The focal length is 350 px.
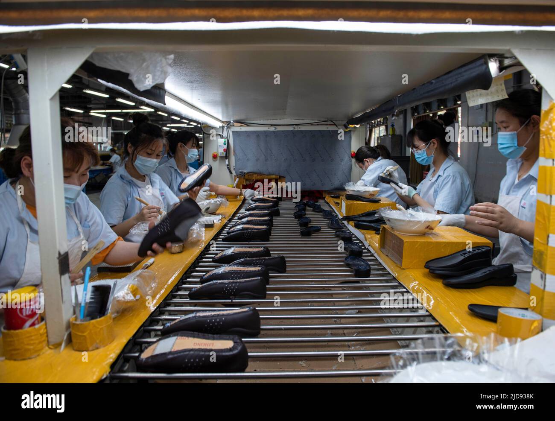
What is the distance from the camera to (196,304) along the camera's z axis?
1498 mm

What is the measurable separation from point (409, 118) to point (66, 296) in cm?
807

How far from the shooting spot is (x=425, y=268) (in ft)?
5.60

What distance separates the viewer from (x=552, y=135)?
3.35 ft

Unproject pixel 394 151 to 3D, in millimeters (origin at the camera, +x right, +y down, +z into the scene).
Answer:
(2526, -1265, 7531)

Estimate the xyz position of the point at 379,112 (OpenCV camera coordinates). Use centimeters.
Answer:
(103, -100, 355)

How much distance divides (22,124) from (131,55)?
75.3 inches

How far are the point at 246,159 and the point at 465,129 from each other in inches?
140

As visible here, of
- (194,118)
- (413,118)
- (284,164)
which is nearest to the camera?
(194,118)

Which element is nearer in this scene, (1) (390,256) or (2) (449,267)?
(2) (449,267)

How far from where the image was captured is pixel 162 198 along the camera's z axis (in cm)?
289

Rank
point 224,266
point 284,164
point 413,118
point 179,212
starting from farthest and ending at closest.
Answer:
point 413,118 → point 284,164 → point 224,266 → point 179,212

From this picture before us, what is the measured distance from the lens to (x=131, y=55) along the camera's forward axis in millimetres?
1172

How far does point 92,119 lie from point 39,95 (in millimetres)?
18547

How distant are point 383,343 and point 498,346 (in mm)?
1170

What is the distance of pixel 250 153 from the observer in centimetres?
552

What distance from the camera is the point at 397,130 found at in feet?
28.0

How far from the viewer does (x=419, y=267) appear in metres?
1.73

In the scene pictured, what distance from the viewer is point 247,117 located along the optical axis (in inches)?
197

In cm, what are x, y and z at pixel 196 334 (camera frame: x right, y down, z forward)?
(-25, 38, 108)

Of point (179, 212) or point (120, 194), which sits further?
point (120, 194)

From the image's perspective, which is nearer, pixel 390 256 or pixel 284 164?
pixel 390 256

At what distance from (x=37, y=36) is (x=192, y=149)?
2.91 meters
